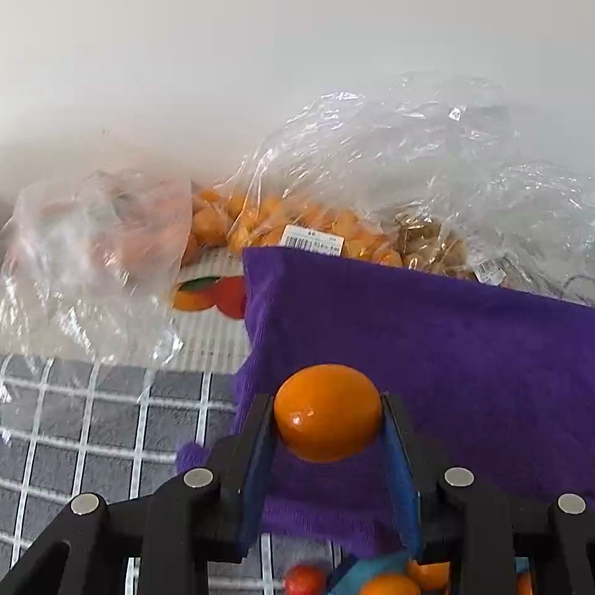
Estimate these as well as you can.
Operator: To tow the purple towel at (524,388) toward the nearer side edge of the picture, do you pull it right?
Robot: Yes
Operator: If I poke the purple towel at (524,388) on its left side, will it slide toward the centre of the photo?
Robot: No
